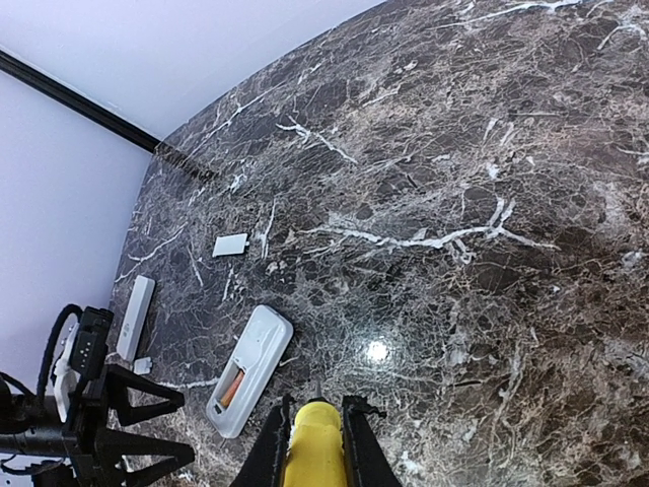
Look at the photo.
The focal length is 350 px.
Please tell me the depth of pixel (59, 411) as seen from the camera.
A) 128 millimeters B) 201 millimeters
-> B) 201 millimeters
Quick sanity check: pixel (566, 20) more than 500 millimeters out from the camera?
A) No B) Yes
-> A) No
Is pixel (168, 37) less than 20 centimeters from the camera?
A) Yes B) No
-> B) No
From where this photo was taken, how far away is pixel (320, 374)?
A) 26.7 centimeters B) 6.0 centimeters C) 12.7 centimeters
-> A) 26.7 centimeters
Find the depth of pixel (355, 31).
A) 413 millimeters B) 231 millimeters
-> A) 413 millimeters
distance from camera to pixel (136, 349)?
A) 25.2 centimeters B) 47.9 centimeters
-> B) 47.9 centimeters
